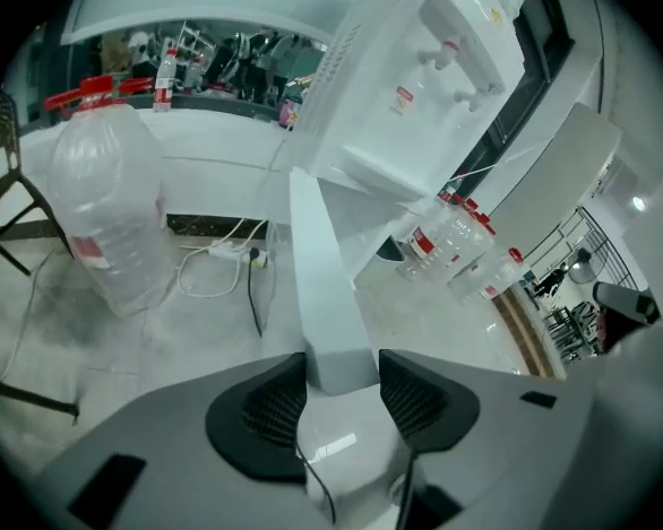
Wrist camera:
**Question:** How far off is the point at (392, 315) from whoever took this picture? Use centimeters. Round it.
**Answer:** 67 cm

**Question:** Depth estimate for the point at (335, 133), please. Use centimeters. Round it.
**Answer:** 21 cm

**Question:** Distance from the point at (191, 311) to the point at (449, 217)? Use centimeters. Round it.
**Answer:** 105 cm

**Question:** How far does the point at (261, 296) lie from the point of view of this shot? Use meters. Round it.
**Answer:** 0.50 m

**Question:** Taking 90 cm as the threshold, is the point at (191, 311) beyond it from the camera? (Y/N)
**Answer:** N

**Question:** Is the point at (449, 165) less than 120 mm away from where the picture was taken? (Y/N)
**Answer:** N

